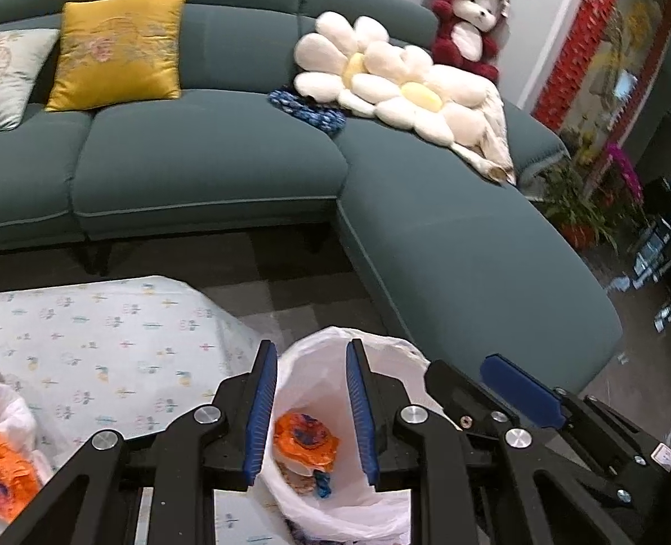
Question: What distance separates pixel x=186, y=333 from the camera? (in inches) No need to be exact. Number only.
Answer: 15

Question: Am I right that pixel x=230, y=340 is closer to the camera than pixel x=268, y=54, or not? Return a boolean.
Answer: True

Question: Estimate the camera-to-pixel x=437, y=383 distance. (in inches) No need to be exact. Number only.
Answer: 6

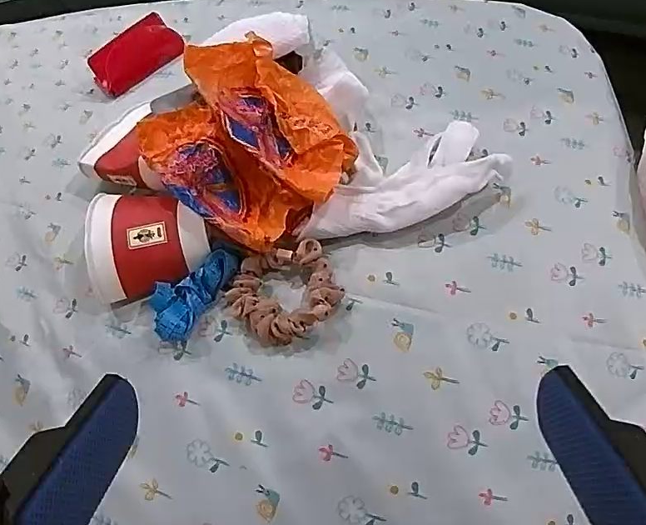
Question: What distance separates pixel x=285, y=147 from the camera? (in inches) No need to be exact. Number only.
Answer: 14

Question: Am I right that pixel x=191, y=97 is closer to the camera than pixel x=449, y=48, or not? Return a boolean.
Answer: True

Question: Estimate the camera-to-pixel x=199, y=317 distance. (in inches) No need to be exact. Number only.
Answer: 13

